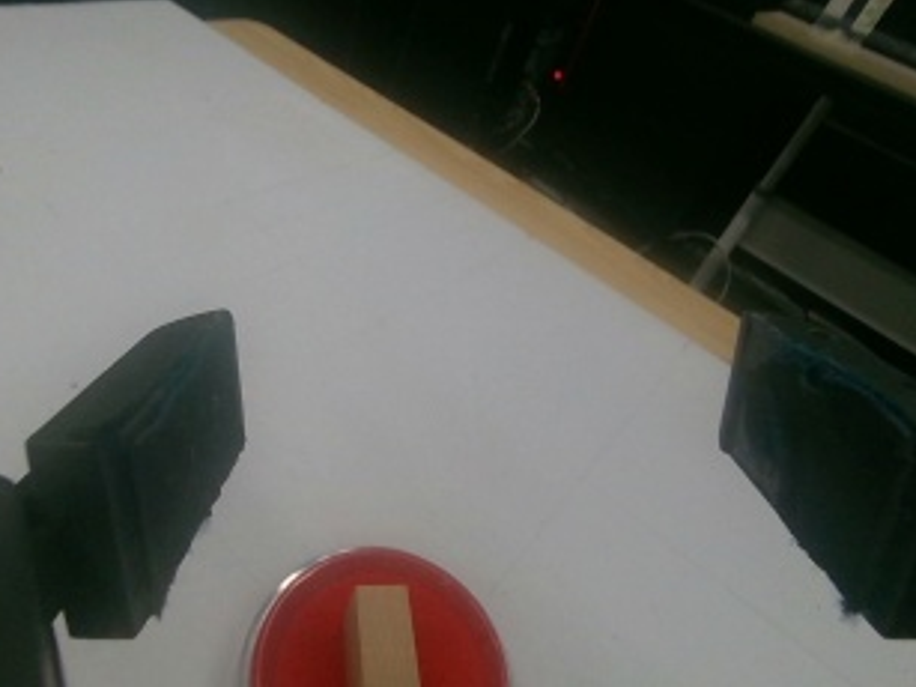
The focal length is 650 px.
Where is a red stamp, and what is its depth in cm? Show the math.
Pixel: (314, 643)
Opposite edges: (264, 616), (487, 616)
Apparent size = 487 − 264 = 223 px
Real size ≈ 7.0 cm
Depth = focal length × real size ÷ apparent size = 650 × 7.0 ÷ 223 = 20.4 cm
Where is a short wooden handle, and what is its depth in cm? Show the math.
Pixel: (380, 637)
Opposite edges: (347, 636), (413, 636)
Apparent size = 413 − 347 = 66 px
Real size ≈ 1.8 cm
Depth = focal length × real size ÷ apparent size = 650 × 1.8 ÷ 66 = 17.7 cm
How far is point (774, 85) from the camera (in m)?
1.437
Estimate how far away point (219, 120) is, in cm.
42.8
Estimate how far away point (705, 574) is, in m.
0.263
